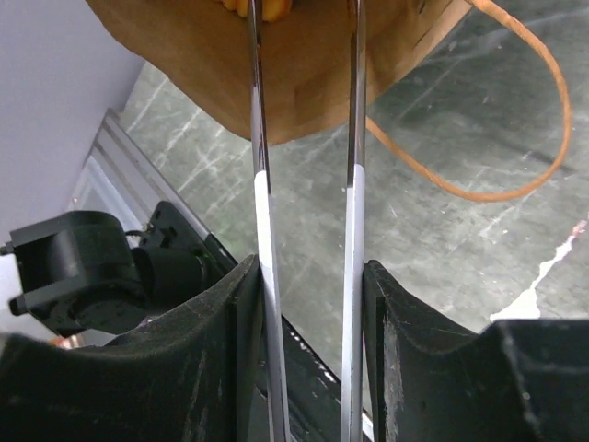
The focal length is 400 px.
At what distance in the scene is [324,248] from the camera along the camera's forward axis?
1.059 feet

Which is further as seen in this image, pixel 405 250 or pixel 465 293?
pixel 405 250

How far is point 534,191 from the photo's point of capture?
0.754ft

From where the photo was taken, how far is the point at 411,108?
0.29m

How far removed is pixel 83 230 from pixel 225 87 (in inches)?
7.65

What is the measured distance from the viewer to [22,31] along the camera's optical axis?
0.45 meters

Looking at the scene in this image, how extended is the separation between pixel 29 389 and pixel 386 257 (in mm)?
262

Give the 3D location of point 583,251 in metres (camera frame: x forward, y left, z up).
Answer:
(0.211, -0.164, -0.018)

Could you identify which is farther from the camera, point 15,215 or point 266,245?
point 15,215

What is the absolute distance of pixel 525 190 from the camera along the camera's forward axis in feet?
0.76

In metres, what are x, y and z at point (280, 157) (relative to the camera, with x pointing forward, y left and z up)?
(0.363, 0.012, 0.057)

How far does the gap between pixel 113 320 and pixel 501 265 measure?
0.28 meters

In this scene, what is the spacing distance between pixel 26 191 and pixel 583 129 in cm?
62.7

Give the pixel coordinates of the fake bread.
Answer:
(267,7)

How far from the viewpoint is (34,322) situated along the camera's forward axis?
0.935 ft

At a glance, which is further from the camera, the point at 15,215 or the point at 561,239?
the point at 15,215

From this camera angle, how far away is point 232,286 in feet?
0.38

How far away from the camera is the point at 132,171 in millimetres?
512
